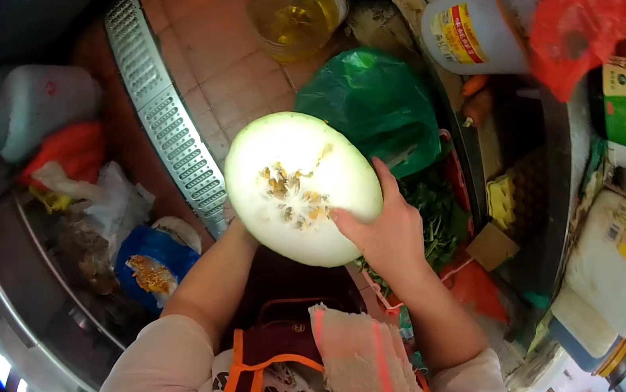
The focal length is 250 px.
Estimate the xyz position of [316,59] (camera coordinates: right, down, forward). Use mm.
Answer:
(10, -477, 772)

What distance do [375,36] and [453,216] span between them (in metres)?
0.597

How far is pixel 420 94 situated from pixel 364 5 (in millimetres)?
465

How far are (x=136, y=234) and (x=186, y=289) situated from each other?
591mm

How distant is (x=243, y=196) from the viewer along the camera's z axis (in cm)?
31.7

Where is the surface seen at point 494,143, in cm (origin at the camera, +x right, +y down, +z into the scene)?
(44.6, -12.5, 47.7)

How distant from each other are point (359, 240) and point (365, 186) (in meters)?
0.055

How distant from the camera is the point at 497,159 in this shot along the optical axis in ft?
1.626

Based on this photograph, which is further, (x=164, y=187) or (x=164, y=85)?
(x=164, y=187)

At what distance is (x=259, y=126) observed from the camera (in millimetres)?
272

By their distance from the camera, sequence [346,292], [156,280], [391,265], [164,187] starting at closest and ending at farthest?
[391,265] < [346,292] < [156,280] < [164,187]

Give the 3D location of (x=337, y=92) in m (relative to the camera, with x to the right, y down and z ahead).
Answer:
(0.060, -0.259, 0.578)

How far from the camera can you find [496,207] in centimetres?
51.2

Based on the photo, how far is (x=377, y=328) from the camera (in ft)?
0.705

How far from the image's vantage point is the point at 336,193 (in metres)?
0.269

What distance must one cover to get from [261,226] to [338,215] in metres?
0.112

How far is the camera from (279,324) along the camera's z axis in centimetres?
39.8

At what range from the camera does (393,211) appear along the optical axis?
233 millimetres

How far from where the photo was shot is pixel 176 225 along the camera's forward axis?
35.63 inches

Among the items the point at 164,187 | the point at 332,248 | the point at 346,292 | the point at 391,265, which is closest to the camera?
the point at 391,265

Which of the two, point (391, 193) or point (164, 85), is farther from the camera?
point (164, 85)

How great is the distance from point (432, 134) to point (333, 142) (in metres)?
0.251

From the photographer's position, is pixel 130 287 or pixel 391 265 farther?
pixel 130 287
